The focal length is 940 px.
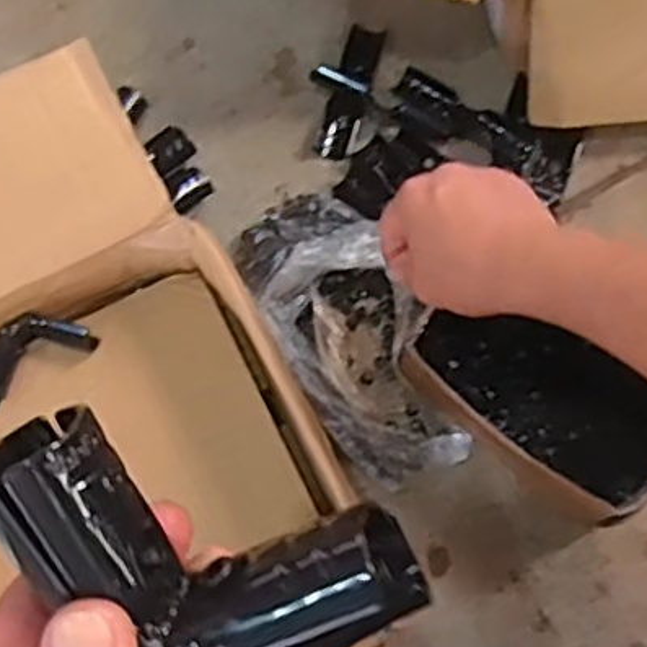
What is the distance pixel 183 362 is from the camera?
2.383ft

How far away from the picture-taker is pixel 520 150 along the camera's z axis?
0.796m

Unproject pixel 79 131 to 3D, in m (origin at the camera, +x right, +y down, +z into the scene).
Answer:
(-0.166, -0.131, 0.639)

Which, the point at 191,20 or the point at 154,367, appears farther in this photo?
the point at 191,20

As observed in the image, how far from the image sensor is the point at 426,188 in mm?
541

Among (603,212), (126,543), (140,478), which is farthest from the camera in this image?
(603,212)

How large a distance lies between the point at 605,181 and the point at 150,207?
0.387 m

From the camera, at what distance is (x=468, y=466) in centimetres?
73.5

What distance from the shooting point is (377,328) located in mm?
760

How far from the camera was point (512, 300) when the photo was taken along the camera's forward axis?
1.648 ft

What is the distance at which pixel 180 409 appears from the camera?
704mm

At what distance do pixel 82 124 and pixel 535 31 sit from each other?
13.99 inches

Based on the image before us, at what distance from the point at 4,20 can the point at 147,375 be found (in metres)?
0.393

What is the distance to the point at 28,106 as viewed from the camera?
2.086 ft

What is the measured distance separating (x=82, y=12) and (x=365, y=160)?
11.97 inches

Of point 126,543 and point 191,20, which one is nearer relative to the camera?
point 126,543

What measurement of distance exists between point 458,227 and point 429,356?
0.217 m

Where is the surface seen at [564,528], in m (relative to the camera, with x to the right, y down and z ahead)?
(0.184, 0.156, 0.721)

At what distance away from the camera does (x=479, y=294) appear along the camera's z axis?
517 millimetres

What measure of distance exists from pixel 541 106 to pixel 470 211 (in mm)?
286

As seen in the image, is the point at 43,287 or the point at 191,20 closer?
the point at 43,287

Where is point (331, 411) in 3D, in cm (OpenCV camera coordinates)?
(0.6, 6.7, 72.6)

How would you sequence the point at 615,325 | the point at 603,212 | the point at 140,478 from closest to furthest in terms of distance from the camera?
the point at 615,325, the point at 140,478, the point at 603,212
